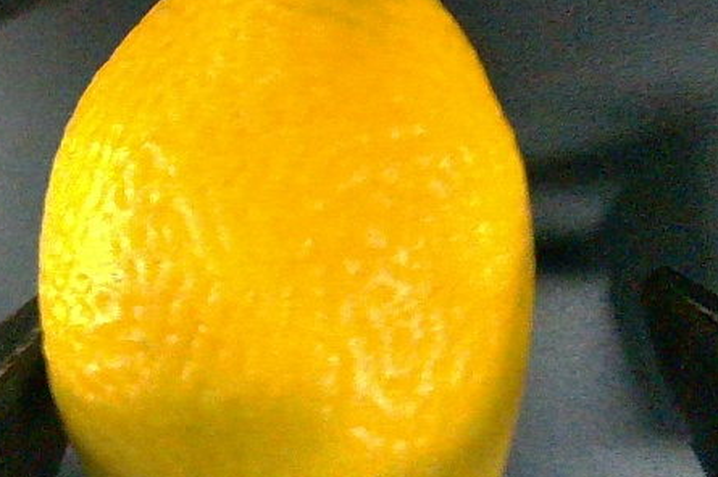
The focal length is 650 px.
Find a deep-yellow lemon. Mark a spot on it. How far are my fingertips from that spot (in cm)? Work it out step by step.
Where the fingertips would meet: at (365, 290), depth: about 10.0 cm
Deep-yellow lemon: at (291, 237), depth: about 6.3 cm
Forward = object depth - fingertip depth = 6.3 - 10.0 = -3.7 cm
Right of the fingertips: about -1.0 cm
Down from the fingertips: about -1.4 cm
Total distance = sqrt(forward^2 + right^2 + down^2) = sqrt((-3.7)^2 + (-1.0)^2 + (-1.4)^2) = 4.1 cm
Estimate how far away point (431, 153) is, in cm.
6.5
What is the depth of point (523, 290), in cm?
7.2
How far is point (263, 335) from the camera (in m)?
0.063
